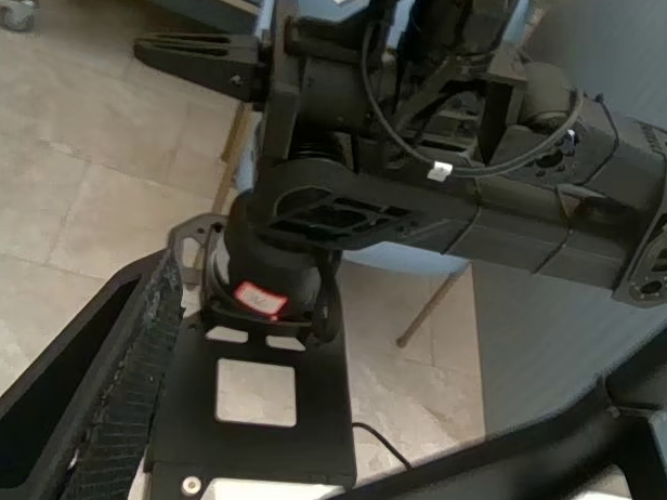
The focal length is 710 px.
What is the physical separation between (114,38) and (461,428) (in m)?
1.49

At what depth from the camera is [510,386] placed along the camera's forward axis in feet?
5.59

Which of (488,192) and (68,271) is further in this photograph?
(68,271)

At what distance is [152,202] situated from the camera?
183.1 cm

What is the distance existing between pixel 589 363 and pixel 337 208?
3.618 feet

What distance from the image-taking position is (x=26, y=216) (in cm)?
164.3

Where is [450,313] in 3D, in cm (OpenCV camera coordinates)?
(34.2, 18.1, 198.6)

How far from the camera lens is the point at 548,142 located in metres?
0.48

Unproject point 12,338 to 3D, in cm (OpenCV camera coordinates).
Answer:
(-63.0, 17.7, 144.0)

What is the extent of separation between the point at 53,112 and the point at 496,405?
53.16 inches

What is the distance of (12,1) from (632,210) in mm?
1899

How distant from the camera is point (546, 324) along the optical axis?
1.64m

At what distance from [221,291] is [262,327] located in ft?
0.15

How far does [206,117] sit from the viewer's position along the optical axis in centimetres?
211.7

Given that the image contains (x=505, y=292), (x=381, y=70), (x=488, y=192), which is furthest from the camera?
(x=505, y=292)

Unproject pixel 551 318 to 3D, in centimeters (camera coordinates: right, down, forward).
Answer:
(52.2, 16.2, 162.9)

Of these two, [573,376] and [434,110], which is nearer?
[434,110]

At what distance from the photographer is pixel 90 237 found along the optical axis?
1688mm

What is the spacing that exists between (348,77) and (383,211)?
10.3 centimetres

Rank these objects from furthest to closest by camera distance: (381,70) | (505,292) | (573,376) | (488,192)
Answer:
(505,292) → (573,376) → (488,192) → (381,70)

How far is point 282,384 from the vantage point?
0.58 metres

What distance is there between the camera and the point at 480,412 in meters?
1.80

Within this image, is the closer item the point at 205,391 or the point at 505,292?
the point at 205,391
